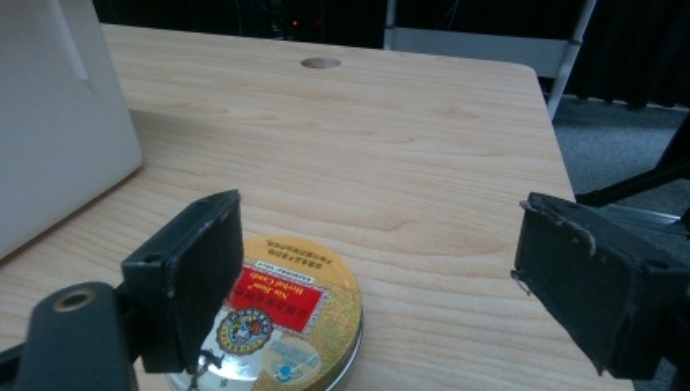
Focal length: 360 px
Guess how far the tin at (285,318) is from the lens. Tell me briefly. That's 12.2 cm.
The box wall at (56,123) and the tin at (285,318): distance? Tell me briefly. Looks like 15.9 cm.
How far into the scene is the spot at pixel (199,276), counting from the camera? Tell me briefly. Estimated at 7.2 cm.
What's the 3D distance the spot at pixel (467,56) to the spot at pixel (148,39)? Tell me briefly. roughly 121.8 cm
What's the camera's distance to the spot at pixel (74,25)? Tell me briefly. The depth is 17.6 cm.
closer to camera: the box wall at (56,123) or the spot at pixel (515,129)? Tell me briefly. The box wall at (56,123) is the nearer one.
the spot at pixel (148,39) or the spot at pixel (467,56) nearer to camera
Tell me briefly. The spot at pixel (148,39) is closer.
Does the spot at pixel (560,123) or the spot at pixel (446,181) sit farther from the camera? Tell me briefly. The spot at pixel (560,123), by depth.
